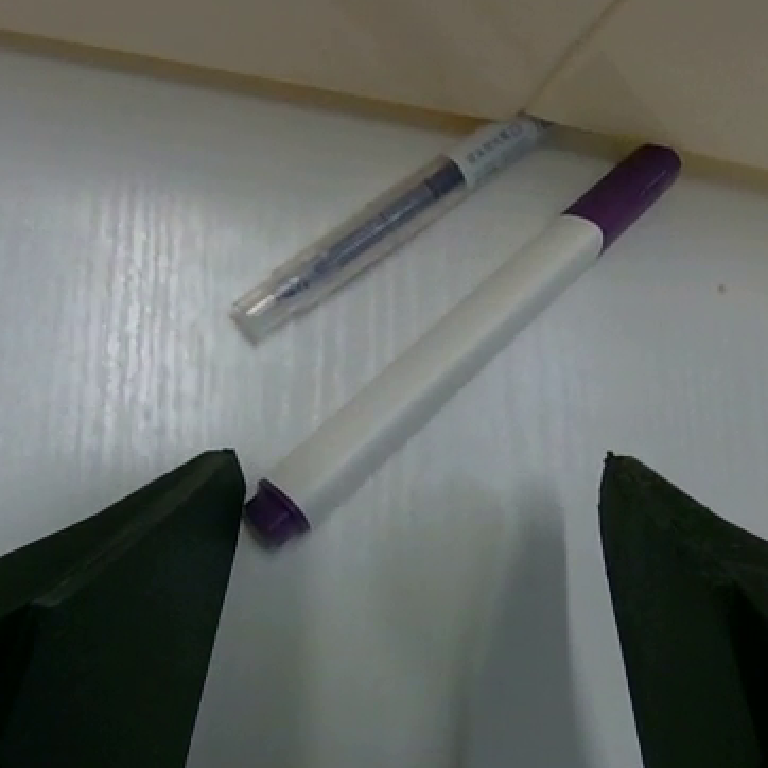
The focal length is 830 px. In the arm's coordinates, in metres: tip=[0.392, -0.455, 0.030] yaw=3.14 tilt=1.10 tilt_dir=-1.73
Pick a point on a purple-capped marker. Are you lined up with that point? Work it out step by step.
Purple-capped marker: at (348, 446)
Spot straight below the gripper: (393, 481)
Gap right in the image: about -0.009 m
Gap up in the image: about 0.006 m
Image right, in the arm's axes = (cos(yaw), sin(yaw)) = (cos(3.14), sin(3.14)) = (-1.000, 0.002)
Image up, in the arm's axes = (-sin(yaw), cos(yaw)) = (-0.002, -1.000)
Move = gap right * image right + gap up * image up = -0.009 * (-1.000, 0.002) + 0.006 * (-0.002, -1.000) = (0.009, -0.006) m
Goal = tip + move = (0.392, -0.455) + (0.009, -0.006) = (0.401, -0.461) m
Length of the move = sqrt(0.009^2 + (-0.006)^2) = 0.011 m
Lined up (within 0.02 m)? 0.011 < 0.02, so yes
